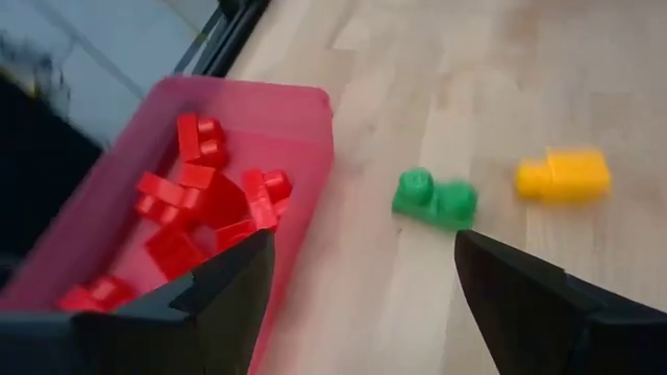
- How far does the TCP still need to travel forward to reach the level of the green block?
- about 0.141 m
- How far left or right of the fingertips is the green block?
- right 0.068 m
